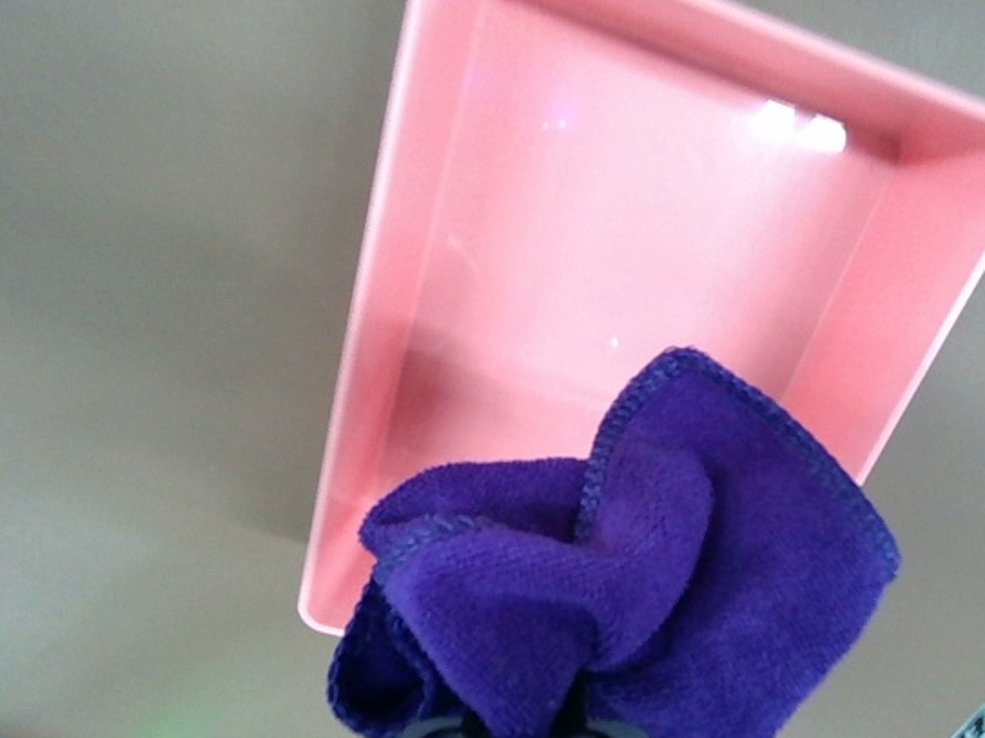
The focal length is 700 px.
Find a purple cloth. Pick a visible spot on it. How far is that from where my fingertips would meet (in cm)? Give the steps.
Where the fingertips would meet: at (538, 693), depth ≈ 16.4 cm
Purple cloth: at (617, 543), depth ≈ 15.5 cm
Ahead = object depth - fingertip depth = 15.5 - 16.4 = -0.9 cm
Right of the fingertips ≈ 1.8 cm
Down from the fingertips ≈ -3.7 cm
Straight-line distance = √(ahead² + right² + down²) = √((-0.9)² + 1.8² + (-3.7)²) = 4.2 cm
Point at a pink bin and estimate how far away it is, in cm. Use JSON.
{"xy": [599, 198], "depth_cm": 36.3}
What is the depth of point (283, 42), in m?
0.329
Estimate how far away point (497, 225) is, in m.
0.368
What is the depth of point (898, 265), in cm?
34.0
